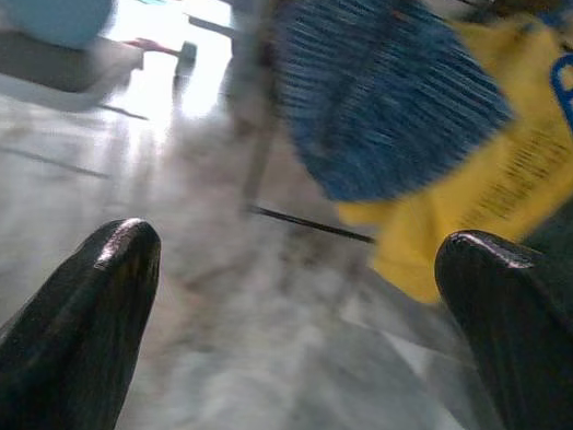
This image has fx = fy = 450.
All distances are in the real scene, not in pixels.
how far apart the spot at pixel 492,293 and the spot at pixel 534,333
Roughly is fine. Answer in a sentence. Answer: The distance is about 1 cm.
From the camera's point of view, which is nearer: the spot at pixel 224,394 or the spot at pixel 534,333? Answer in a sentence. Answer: The spot at pixel 534,333 is closest.
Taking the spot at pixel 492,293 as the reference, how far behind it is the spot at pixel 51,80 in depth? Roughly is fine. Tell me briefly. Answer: Approximately 77 cm.
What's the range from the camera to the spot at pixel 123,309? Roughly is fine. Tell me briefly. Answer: About 8 cm from the camera.
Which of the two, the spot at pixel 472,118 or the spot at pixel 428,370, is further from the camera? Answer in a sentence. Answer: The spot at pixel 428,370 is further.
